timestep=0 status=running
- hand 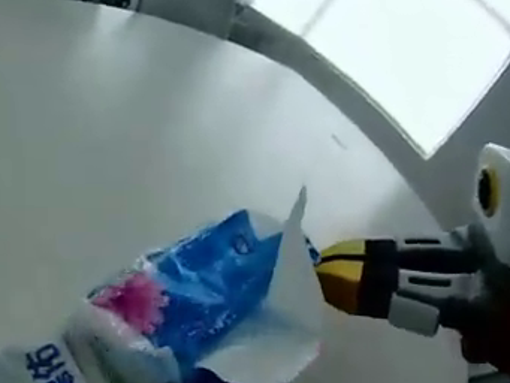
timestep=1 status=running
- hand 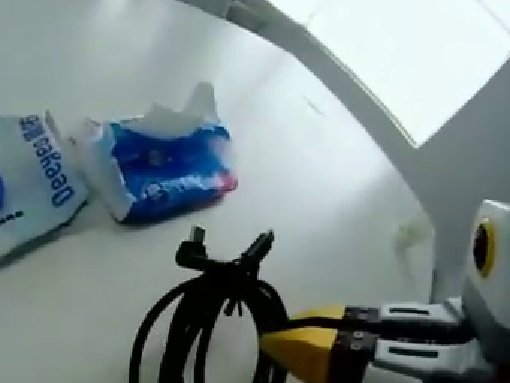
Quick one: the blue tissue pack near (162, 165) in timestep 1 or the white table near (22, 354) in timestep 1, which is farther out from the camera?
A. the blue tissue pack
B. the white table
A
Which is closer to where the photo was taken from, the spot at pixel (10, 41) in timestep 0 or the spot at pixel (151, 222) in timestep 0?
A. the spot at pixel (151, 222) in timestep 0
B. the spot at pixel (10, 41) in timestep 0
A
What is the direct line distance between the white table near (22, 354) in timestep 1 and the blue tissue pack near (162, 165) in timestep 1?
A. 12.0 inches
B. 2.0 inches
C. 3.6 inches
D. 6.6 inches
D
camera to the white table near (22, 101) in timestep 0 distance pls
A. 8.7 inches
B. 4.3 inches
A
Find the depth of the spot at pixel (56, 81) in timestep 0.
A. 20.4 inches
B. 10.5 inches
B
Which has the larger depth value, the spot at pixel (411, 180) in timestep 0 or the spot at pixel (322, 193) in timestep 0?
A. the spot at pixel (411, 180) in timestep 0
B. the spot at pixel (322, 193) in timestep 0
A
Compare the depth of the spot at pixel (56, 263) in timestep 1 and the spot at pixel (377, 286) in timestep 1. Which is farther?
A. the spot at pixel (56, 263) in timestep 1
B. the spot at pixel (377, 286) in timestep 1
B
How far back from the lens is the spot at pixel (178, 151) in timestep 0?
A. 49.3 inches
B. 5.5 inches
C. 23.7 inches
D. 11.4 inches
D
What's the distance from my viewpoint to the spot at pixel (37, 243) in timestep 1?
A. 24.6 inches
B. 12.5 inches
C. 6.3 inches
C
